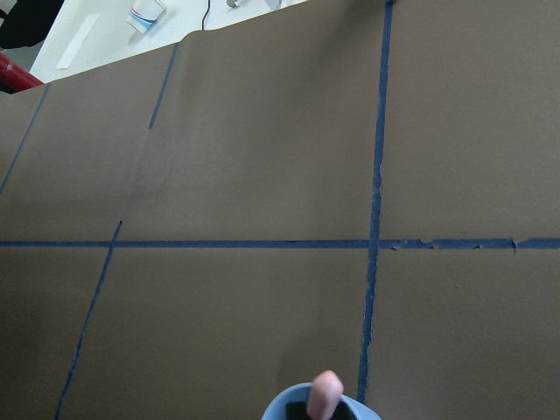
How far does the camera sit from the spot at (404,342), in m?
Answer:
0.37 meters
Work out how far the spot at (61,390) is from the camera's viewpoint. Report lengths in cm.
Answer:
54 centimeters
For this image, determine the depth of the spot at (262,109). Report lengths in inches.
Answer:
23 inches
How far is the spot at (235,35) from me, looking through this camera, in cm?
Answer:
69 centimeters
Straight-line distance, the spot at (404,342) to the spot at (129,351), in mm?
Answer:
345 millimeters
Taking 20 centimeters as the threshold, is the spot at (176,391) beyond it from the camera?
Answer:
yes
